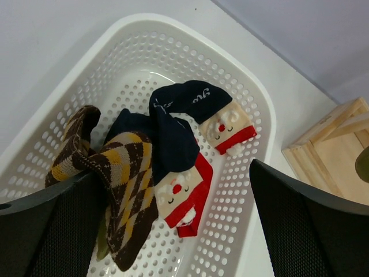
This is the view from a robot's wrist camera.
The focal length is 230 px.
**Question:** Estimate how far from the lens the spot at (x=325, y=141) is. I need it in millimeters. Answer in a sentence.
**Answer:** From the lens, the spot at (x=325, y=141) is about 457 mm away.

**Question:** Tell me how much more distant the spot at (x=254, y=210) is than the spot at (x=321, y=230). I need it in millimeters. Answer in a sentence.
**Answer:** The distance from the camera to the spot at (x=254, y=210) minus the distance to the spot at (x=321, y=230) comes out to 174 mm.

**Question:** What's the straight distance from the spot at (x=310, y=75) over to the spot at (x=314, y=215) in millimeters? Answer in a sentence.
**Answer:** As the crow flies, the spot at (x=310, y=75) to the spot at (x=314, y=215) is 531 mm.

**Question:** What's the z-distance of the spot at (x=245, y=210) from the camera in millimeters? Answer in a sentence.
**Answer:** The distance from the camera to the spot at (x=245, y=210) comes out to 256 mm.

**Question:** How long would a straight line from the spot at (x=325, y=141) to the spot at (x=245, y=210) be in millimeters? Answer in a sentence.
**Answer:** In the real scene, the spot at (x=325, y=141) and the spot at (x=245, y=210) are separated by 306 mm, point to point.

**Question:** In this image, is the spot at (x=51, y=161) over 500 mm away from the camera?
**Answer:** No

